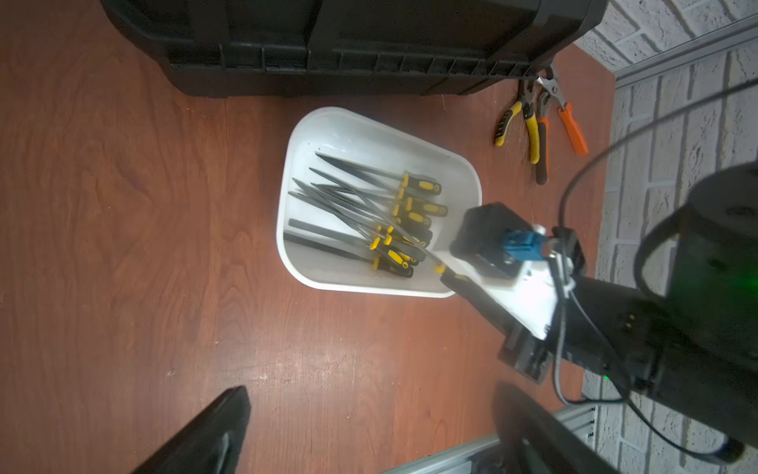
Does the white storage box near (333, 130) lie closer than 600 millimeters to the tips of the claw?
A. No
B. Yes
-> B.
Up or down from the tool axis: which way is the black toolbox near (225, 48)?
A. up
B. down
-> A.
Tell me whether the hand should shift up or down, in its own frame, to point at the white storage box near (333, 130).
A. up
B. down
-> A.
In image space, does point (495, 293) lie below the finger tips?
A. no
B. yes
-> A.
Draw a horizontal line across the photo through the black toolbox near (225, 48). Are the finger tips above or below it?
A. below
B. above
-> A.
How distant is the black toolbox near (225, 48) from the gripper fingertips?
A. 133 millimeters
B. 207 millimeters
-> B.
